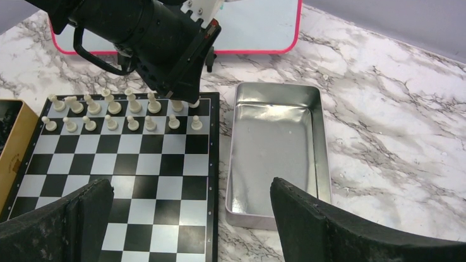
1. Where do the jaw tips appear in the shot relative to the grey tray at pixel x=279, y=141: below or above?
Below
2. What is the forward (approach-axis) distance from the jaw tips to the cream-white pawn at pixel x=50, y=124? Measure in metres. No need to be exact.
0.21 metres
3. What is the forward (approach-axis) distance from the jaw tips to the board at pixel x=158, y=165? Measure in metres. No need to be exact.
0.14 metres
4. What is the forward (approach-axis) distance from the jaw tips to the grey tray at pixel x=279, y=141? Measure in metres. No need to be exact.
0.18 metres
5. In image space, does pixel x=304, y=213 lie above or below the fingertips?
Below
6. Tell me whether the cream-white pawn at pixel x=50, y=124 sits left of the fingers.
Yes
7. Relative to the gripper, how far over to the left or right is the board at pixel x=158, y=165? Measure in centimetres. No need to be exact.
Left 5 centimetres
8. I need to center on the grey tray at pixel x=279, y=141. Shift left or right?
Right
